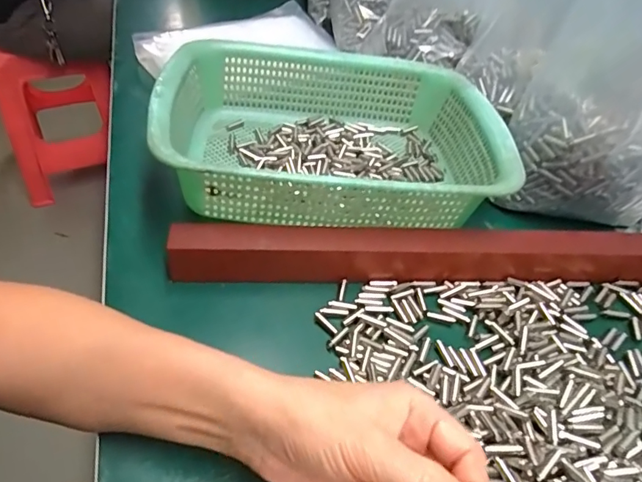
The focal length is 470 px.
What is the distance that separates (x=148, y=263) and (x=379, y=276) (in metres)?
0.182

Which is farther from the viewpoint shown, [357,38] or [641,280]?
[357,38]

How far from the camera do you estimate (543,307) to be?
370mm

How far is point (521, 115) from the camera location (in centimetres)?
42.2

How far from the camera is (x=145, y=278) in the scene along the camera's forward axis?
0.348 metres

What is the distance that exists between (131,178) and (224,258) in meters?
0.161

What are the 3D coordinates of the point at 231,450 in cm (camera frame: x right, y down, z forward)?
(-4.5, 10.6, 23.8)

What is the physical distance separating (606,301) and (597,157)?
11.6cm

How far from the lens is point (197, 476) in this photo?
0.861 ft

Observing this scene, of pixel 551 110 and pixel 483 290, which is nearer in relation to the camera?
pixel 483 290

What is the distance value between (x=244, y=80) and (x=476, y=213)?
10.80 inches

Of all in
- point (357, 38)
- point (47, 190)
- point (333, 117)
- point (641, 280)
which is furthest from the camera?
point (47, 190)

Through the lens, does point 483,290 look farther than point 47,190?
No

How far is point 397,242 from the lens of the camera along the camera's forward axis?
0.357 metres

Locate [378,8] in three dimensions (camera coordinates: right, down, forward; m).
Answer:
(0.076, -0.311, 0.630)

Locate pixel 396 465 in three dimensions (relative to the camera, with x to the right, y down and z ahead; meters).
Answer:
(0.030, 0.090, 0.192)

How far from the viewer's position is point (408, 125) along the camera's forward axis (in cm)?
52.9

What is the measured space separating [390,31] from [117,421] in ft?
1.604

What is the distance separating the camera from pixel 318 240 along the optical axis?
0.349 meters

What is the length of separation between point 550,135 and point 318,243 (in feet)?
0.727

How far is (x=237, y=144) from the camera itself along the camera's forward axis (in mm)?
466

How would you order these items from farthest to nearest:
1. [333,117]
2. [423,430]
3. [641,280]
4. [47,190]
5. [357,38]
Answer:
[47,190], [357,38], [333,117], [641,280], [423,430]

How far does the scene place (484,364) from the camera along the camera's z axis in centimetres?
33.6
